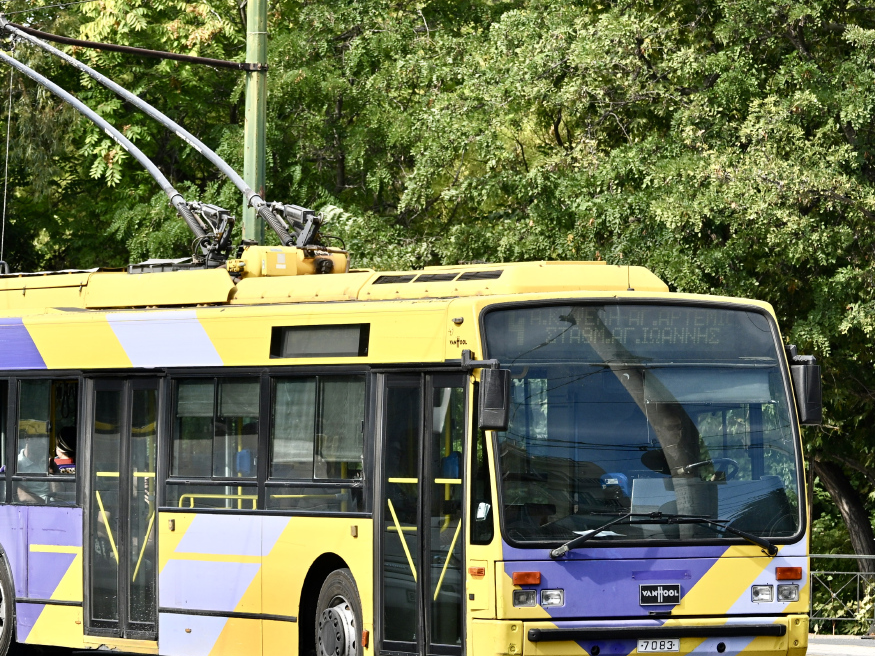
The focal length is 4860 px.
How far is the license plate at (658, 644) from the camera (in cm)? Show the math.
Opposite edges: (636, 645), (679, 645)
Physical size ≈ 29.3 cm
Size in pixels = 679 - 636 = 43 px
Depth = focal length · physical size / size in pixels = 4860 · 29.3 / 43 = 3311.6 cm
